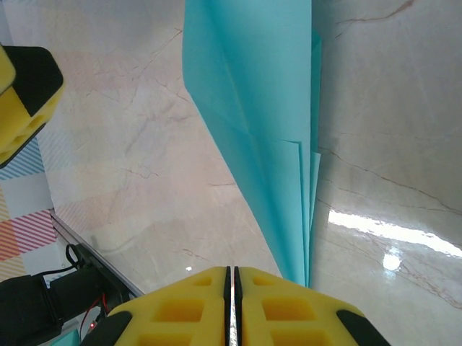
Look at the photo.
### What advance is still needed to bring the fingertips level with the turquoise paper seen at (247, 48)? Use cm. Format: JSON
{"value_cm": 8.6}

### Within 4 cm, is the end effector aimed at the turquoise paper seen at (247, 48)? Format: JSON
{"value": false}

